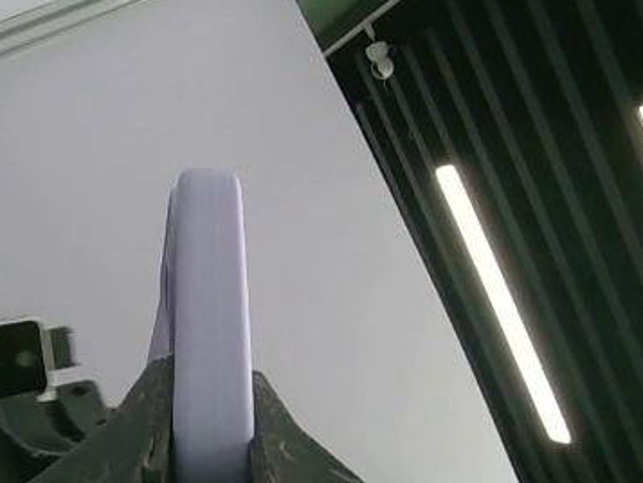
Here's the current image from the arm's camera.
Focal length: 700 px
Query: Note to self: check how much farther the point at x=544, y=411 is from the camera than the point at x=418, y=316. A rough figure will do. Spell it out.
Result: one hundred eighty-two centimetres
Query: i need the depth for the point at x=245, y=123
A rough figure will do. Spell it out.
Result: ninety-one centimetres
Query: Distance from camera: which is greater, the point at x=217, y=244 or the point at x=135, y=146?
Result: the point at x=135, y=146
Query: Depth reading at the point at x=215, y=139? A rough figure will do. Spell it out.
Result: eighty-nine centimetres
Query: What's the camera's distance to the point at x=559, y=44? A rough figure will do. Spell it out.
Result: two hundred seven centimetres
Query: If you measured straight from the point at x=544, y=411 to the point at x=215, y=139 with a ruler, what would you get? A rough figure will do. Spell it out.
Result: two hundred twenty-nine centimetres
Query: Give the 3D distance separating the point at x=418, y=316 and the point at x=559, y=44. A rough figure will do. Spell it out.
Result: one hundred thirty-six centimetres
